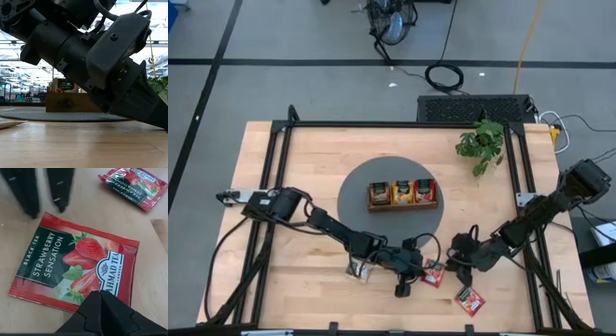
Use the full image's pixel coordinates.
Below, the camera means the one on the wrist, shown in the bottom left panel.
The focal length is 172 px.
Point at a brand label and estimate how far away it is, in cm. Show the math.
Location: (115, 274)
Endpoints: (96, 271), (120, 274)
Size in pixels = √((120 - 96)² + (274 - 271)²) = 24 px
Real size ≈ 1.9 cm
Distance = focal length × real size / size in pixels = 172 × 1.9 / 24 = 13.6 cm
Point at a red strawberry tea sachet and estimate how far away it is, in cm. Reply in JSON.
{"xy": [69, 269], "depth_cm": 12.6}
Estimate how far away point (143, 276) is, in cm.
13.9
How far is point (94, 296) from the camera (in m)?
0.09
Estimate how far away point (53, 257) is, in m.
0.13
